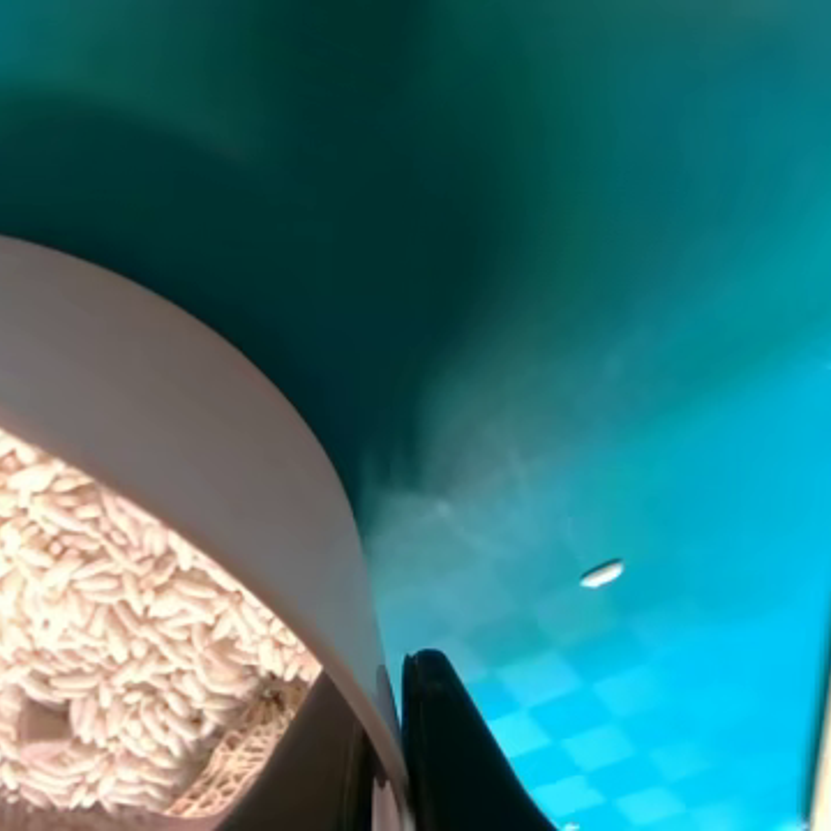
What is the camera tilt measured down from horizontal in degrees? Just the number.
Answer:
57
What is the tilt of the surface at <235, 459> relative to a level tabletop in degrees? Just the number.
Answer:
87
